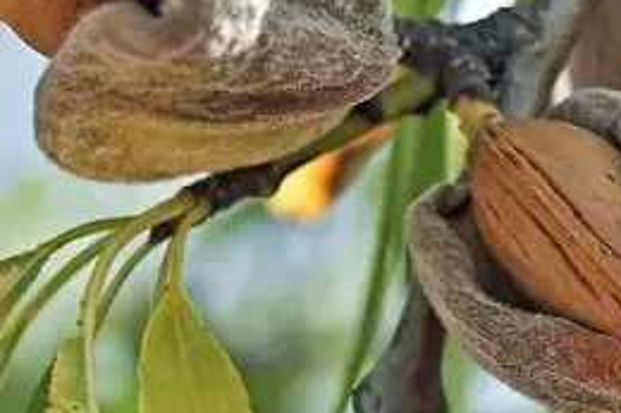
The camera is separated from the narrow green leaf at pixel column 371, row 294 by 12in.
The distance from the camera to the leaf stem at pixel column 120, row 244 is 10in.
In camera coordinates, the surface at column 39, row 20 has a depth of 9in.
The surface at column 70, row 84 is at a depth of 9in.
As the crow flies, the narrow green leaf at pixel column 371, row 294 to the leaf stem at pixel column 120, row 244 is 2in.
